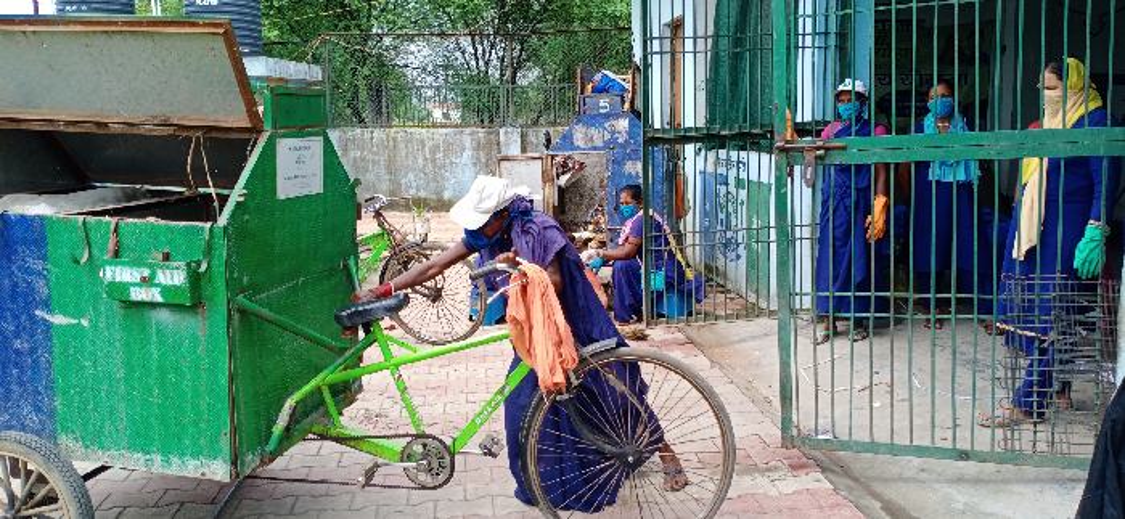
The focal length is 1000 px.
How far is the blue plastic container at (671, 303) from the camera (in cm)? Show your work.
Edge pixels: (654, 305), (692, 305)
True size: about 29.3 cm
Apparent size = 692 - 654 = 38 px
Depth = focal length * true size / apparent size = 1000 * 29.3 / 38 = 771.1 cm
